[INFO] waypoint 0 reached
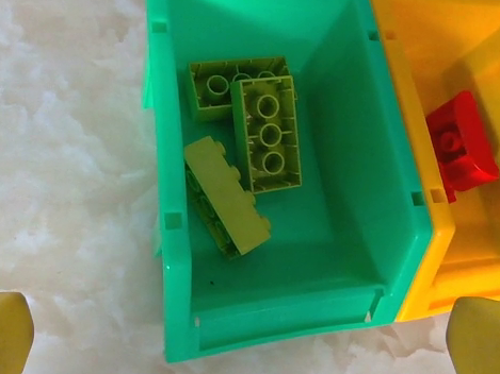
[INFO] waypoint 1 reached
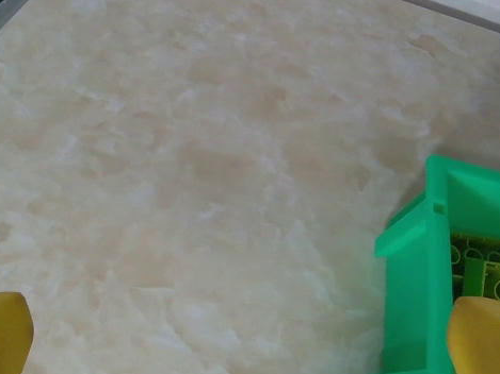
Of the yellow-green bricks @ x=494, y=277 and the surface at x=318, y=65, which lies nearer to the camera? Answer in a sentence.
That's the yellow-green bricks @ x=494, y=277.

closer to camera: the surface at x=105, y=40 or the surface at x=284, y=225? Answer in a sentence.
The closer one is the surface at x=284, y=225.

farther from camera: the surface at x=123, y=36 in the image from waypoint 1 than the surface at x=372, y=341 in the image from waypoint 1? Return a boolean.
True

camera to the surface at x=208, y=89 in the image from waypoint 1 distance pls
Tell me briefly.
Maybe 34.6 cm.

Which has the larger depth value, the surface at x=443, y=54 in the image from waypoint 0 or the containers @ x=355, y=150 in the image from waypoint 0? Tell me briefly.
The surface at x=443, y=54 in the image from waypoint 0.

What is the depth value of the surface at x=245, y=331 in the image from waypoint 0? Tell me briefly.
Around 19.9 cm.

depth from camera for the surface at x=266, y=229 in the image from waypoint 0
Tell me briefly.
Around 22.0 cm.

